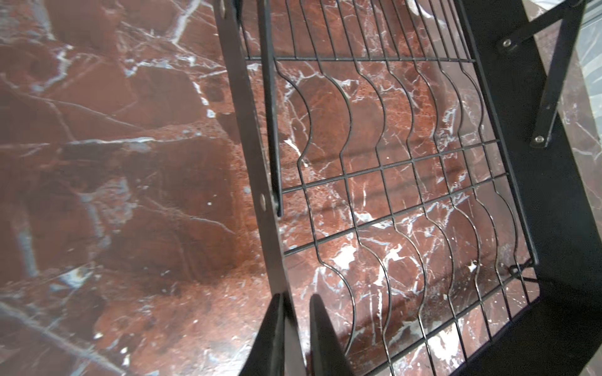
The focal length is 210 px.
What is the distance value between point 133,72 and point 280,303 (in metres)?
0.17

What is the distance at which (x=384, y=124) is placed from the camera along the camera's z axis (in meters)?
0.21

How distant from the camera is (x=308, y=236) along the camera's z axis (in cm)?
16.8

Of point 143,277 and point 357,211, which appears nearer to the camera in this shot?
point 143,277

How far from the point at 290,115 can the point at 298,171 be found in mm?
45

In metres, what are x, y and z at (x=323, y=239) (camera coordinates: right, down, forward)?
(0.019, 0.040, 0.172)

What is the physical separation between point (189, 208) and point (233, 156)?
4.5 centimetres

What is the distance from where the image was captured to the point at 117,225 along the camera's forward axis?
4.99 inches

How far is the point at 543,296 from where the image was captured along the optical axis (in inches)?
9.75

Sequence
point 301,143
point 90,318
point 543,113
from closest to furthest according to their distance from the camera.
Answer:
point 90,318, point 301,143, point 543,113

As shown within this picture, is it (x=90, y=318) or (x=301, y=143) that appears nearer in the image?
(x=90, y=318)

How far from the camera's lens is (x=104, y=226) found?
0.12 m

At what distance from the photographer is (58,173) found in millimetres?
121

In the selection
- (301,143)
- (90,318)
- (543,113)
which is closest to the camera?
(90,318)

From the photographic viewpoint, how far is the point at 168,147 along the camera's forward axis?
0.14 m

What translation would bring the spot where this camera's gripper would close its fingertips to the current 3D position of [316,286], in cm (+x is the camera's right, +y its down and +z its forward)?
(1.3, 2.2, 6.8)

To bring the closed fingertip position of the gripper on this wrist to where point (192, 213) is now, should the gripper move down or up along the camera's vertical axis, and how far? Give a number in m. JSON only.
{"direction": "up", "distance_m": 0.034}

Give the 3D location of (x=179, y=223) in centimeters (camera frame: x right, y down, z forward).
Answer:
(-7.9, 2.3, 13.8)

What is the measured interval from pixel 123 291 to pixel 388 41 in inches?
12.17

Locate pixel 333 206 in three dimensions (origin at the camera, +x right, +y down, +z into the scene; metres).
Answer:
(0.029, 0.016, 0.179)

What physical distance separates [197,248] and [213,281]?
0.02 metres

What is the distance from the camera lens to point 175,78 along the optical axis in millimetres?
151

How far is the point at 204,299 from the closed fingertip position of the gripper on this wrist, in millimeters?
76

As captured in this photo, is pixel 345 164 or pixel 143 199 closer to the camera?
pixel 143 199

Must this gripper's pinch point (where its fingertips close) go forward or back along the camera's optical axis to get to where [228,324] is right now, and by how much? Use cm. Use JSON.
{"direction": "forward", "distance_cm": 4.4}

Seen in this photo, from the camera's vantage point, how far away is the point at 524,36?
20.2 centimetres

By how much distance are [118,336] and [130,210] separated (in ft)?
0.22
